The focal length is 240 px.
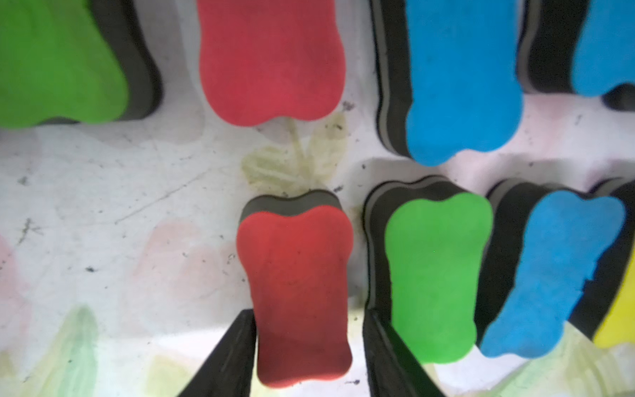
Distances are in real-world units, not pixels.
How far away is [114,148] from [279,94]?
0.062 m

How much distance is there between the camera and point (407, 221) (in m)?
0.082

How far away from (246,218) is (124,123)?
0.166ft

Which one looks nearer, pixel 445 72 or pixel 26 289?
pixel 445 72

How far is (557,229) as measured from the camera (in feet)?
0.299

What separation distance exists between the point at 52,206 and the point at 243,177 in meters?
0.067

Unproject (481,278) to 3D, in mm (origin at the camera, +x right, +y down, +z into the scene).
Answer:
(70, 32, 107)

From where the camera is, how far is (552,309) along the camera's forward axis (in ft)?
0.341

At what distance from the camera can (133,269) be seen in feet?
0.307

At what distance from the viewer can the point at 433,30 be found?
0.202 ft

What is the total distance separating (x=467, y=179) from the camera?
0.334ft

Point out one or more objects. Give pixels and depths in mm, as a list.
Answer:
- red eraser [298, 285]: 84 mm
- mat [122, 201]: 84 mm

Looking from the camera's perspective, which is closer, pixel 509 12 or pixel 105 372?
pixel 509 12

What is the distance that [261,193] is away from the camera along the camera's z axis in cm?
9.1

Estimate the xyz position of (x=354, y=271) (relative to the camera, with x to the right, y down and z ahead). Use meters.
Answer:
(0.016, 0.031, 0.110)

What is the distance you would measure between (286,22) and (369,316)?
0.094 m

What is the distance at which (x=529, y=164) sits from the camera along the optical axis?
10.3cm

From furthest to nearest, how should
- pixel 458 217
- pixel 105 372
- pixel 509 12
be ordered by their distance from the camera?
pixel 105 372
pixel 458 217
pixel 509 12
